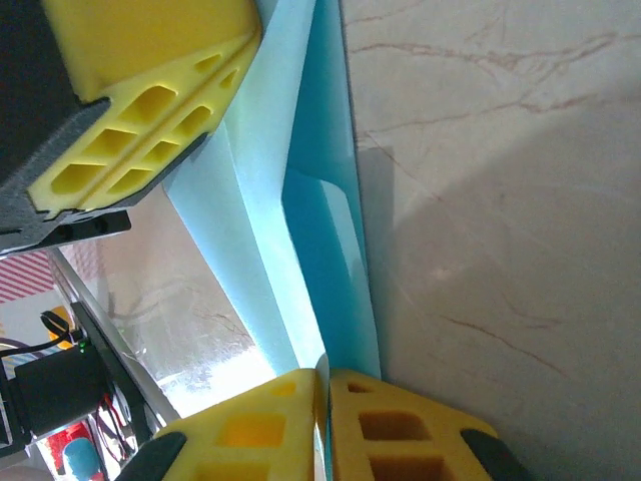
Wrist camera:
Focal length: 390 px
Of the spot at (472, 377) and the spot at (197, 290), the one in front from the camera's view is the spot at (472, 377).
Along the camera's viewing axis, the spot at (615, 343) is 1.9 inches out.
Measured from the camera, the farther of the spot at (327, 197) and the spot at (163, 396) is the spot at (163, 396).
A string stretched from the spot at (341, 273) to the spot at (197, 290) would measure 3.5 inches.
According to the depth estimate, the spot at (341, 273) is 3.2 inches from the camera.
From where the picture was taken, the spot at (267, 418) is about 2.8 inches away.
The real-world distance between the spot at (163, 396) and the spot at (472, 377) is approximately 8.9 inches.
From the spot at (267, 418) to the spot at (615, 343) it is 2.2 inches.
